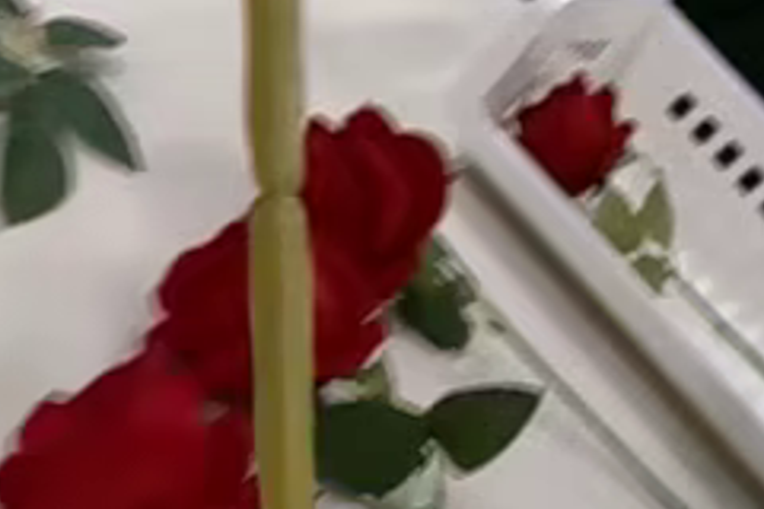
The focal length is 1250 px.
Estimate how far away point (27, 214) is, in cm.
47.6
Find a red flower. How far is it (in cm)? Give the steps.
Location: (580, 128)
Opposite edges: (543, 95), (615, 167)
Apparent size = √((615 - 543)² + (167 - 95)²) = 102 px
Actual size ≈ 6.6 cm
Depth = focal length · actual size / apparent size = 1250 · 6.6 / 102 = 80.9 cm
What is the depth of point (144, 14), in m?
0.645
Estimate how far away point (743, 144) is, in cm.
92.0
